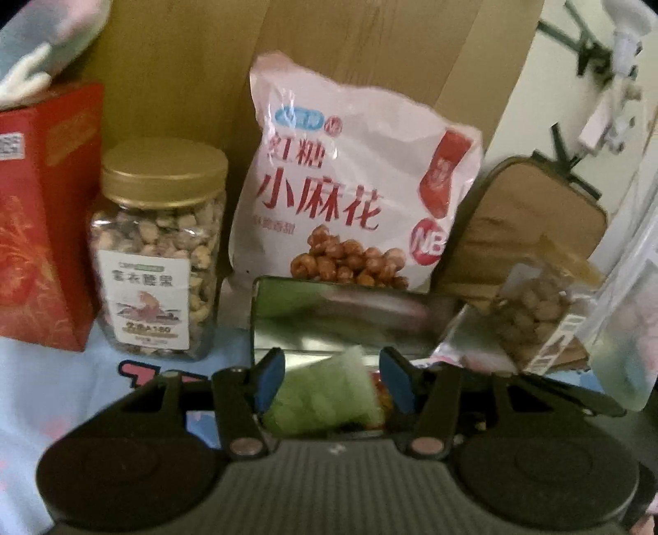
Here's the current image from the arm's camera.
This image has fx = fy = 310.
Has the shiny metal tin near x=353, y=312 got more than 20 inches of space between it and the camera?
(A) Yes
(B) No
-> B
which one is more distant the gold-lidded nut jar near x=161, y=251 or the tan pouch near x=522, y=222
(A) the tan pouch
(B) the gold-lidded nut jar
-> A
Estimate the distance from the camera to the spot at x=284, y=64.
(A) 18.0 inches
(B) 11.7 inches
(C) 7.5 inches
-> C
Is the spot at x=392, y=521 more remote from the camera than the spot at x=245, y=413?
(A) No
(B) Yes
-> A
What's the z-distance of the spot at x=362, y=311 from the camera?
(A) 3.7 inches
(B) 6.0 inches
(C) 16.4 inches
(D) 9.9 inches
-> D
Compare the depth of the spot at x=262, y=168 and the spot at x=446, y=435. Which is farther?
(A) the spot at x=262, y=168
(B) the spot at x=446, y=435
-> A
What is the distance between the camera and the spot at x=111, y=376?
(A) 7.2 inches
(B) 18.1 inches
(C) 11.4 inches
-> A
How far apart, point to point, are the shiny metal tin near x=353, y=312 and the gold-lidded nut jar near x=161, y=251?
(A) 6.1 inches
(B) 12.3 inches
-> A
